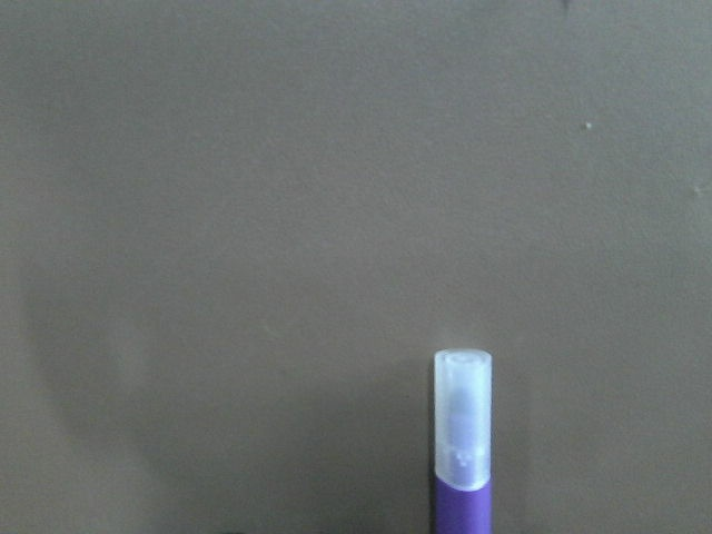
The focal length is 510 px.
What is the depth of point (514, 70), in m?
0.137
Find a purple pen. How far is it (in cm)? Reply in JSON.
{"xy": [463, 369], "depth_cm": 14.0}
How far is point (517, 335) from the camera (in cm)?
14.8
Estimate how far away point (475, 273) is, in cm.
14.6
